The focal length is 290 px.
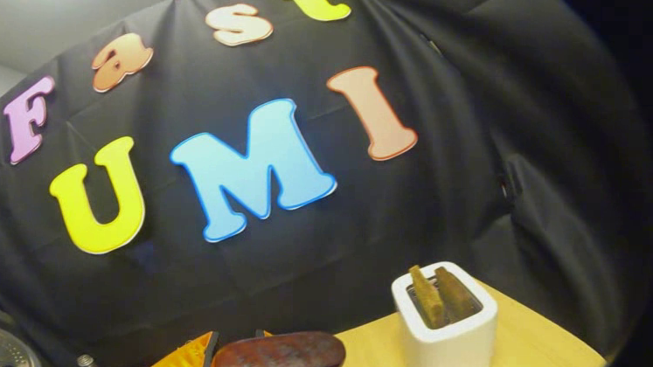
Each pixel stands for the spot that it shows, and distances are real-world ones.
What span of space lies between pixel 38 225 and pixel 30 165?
24.0 centimetres

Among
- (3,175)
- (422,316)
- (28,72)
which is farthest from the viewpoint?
(28,72)

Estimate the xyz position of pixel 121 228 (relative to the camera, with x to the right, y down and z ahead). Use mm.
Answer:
(-524, 124, 573)

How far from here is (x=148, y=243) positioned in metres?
0.60

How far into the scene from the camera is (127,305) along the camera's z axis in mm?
557

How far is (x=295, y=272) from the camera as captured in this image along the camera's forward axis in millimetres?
671

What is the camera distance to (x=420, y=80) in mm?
783

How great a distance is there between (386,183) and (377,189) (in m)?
0.04

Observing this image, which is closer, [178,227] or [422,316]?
[422,316]

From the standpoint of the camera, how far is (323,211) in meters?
0.71

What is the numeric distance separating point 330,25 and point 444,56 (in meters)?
0.37

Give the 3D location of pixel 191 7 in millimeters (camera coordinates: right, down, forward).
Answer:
(-398, -738, 730)

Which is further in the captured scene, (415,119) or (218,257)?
(415,119)

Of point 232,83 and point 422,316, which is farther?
point 232,83

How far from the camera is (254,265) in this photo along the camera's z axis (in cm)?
65.2

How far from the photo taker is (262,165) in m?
0.69

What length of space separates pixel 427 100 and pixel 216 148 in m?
0.63

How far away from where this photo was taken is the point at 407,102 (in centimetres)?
80.2

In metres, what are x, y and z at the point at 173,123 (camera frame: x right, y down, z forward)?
(-0.395, -0.196, 0.657)

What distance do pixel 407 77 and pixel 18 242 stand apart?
1362mm

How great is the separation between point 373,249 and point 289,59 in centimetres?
64.2

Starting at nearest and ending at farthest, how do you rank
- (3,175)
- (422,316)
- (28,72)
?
(422,316) → (3,175) → (28,72)

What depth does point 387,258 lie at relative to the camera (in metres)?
0.72
